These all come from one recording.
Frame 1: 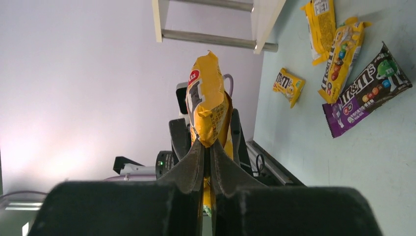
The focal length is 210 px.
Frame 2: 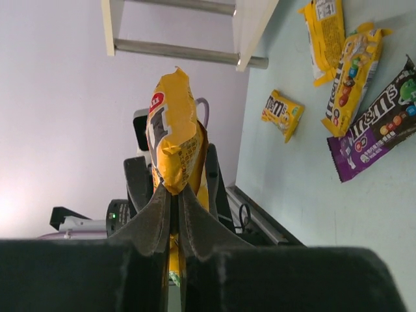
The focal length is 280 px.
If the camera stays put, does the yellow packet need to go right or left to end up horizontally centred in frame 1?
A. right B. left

B. left

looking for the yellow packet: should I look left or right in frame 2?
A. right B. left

A. right

